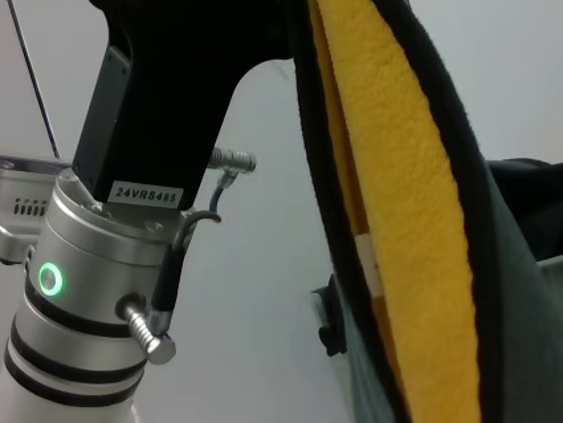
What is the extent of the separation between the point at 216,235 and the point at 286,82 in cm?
17.4

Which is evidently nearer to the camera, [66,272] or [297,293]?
[66,272]

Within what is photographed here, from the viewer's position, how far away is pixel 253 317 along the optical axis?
0.81m

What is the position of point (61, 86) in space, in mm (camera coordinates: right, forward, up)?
(-211, 794, 120)

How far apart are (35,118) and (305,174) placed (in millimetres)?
267

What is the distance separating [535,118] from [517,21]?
88mm

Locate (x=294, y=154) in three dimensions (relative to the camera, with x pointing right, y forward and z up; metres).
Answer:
(0.014, 0.832, 0.059)

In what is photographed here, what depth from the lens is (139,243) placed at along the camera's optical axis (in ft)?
1.00

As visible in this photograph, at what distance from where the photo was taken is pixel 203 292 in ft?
2.64

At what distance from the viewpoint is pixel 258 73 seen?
83.1cm

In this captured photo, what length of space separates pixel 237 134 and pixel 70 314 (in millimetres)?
524

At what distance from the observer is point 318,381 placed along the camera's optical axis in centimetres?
82.1

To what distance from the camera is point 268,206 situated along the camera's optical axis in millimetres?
823

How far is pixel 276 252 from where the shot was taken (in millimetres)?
822

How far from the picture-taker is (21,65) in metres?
0.79

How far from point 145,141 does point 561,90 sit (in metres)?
0.49

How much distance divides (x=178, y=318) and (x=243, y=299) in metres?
0.07

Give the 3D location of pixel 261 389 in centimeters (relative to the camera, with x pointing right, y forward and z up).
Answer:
(-2.0, 80.9, -17.8)

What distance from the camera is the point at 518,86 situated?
727 mm

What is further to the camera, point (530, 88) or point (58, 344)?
point (530, 88)
